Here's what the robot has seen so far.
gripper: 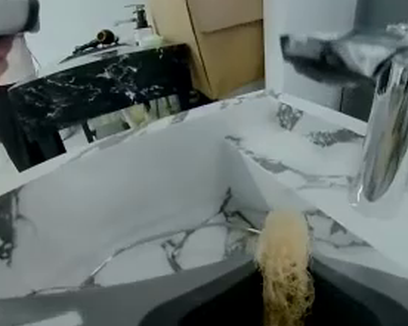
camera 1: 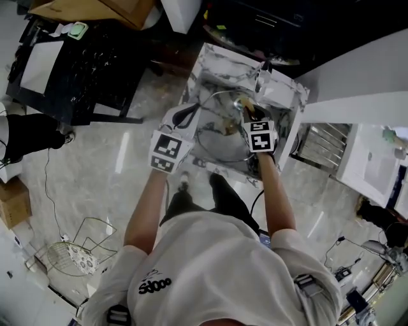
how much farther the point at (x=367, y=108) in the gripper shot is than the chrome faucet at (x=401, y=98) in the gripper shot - 35 cm
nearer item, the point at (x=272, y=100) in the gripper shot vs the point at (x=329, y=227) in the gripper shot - the point at (x=329, y=227) in the gripper shot
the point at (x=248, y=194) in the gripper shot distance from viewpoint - 30 cm
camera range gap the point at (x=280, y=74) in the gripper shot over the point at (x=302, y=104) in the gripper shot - 35 cm
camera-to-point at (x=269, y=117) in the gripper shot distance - 31 cm
